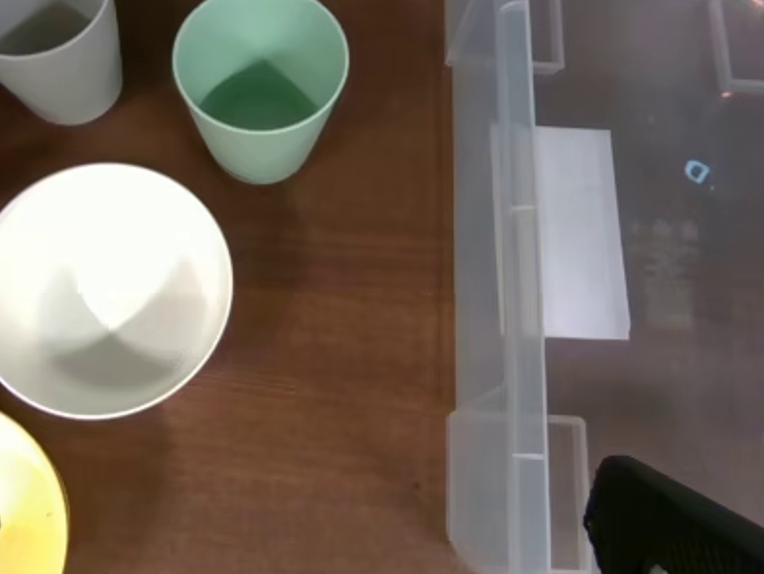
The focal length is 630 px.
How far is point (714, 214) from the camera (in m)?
0.36
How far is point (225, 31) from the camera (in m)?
0.31
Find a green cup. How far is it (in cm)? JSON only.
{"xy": [262, 57], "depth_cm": 33.4}
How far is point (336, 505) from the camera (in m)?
0.31
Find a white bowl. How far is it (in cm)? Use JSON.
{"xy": [103, 276], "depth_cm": 33.2}
